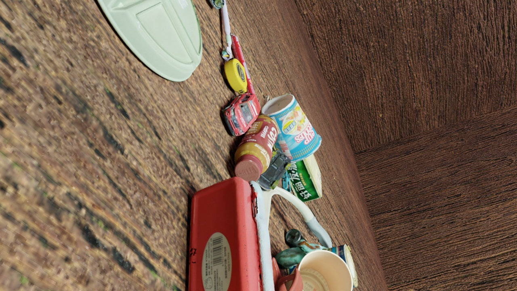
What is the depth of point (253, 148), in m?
0.590
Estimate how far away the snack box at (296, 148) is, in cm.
87.6
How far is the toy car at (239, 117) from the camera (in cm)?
63.4
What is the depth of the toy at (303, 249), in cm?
61.2
